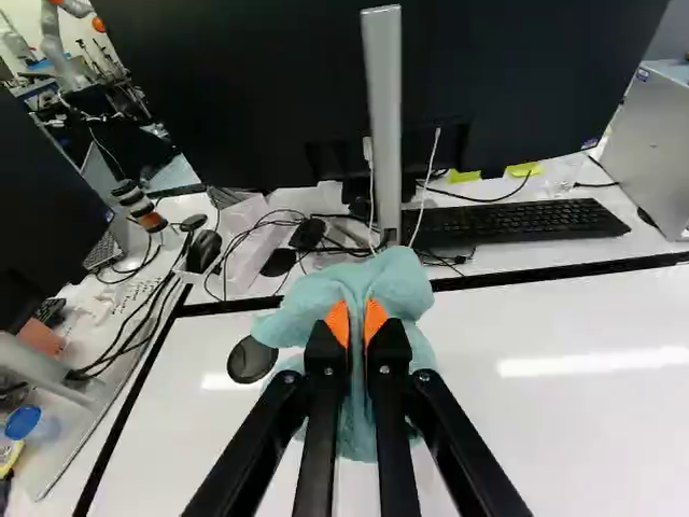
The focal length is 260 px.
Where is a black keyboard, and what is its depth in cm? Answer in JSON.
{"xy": [516, 223], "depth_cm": 52.2}
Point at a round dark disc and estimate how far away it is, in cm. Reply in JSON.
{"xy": [251, 360], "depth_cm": 42.4}
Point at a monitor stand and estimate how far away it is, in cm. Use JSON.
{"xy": [384, 119], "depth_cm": 31.5}
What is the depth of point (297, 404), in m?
0.119
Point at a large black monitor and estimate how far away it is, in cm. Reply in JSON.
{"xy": [248, 85], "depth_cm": 36.7}
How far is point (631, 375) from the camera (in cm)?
33.8
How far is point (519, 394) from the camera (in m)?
0.342
